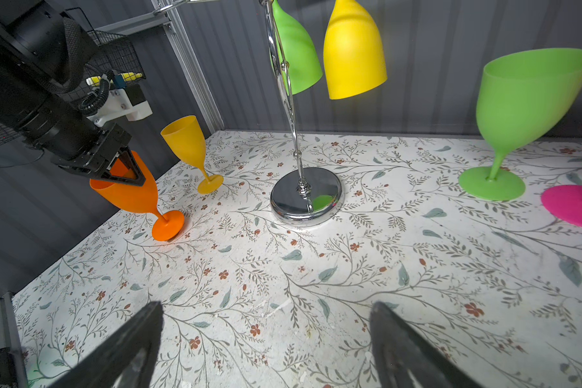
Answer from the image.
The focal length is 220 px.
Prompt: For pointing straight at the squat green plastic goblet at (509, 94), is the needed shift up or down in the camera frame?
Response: up

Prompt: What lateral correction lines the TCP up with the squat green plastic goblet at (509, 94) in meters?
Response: right 0.276

